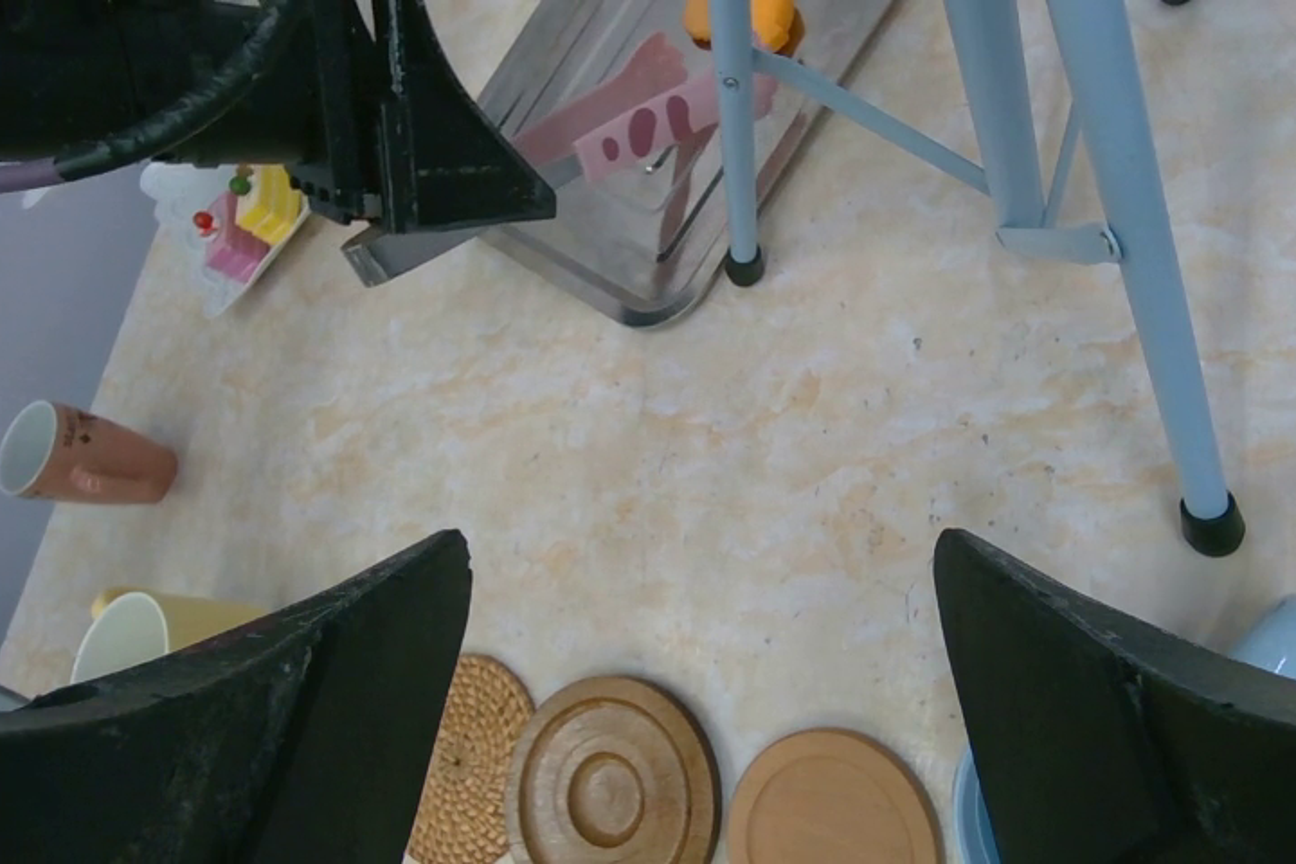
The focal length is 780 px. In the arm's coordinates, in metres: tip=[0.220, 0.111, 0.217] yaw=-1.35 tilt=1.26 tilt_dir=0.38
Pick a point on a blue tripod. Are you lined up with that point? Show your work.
Blue tripod: pixel (1156, 288)
Where the gripper would land if it went straight down: (928, 643)
Error right in the image ≈ 0.092 m
Error up in the image ≈ 0.074 m
Image right, in the arm's axes = (cos(yaw), sin(yaw)) = (cos(-1.35), sin(-1.35)) = (0.219, -0.976)
Image up, in the arm's axes = (-sin(yaw), cos(yaw)) = (0.976, 0.219)
Move = error right × image right + error up × image up = 0.092 × (0.219, -0.976) + 0.074 × (0.976, 0.219) = (0.092, -0.074) m
Goal = tip + move = (0.220, 0.111) + (0.092, -0.074) = (0.312, 0.037) m
Length of the move = √(0.092² + (-0.074)²) = 0.118 m
Lined up (within 0.02 m)? 0.118 ≥ 0.02, so no
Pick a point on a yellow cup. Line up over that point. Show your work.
Yellow cup: pixel (139, 630)
Where the gripper would land if it went straight down: (928, 643)
Error right in the image ≈ -0.394 m
Error up in the image ≈ 0.012 m
Image right, in the arm's axes = (cos(yaw), sin(yaw)) = (cos(-1.35), sin(-1.35)) = (0.219, -0.976)
Image up, in the arm's axes = (-sin(yaw), cos(yaw)) = (0.976, 0.219)
Move = error right × image right + error up × image up = -0.394 × (0.219, -0.976) + 0.012 × (0.976, 0.219) = (-0.075, 0.387) m
Goal = tip + move = (0.220, 0.111) + (-0.075, 0.387) = (0.145, 0.498) m
Length of the move = √((-0.075)² + 0.387²) = 0.394 m
Already lined up (within 0.02 m)? 0.394 ≥ 0.02, so no
